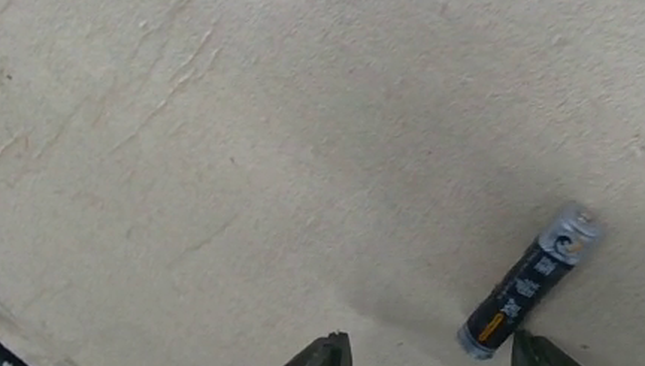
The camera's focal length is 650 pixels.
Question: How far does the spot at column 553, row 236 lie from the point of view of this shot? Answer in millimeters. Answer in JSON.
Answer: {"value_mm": 130}

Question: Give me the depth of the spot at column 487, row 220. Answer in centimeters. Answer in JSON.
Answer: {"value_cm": 13.9}

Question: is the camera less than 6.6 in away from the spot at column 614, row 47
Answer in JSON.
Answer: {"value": true}

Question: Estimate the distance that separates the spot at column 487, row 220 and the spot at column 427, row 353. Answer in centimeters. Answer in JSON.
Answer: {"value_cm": 4.1}

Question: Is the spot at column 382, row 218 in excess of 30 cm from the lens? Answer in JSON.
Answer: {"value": false}

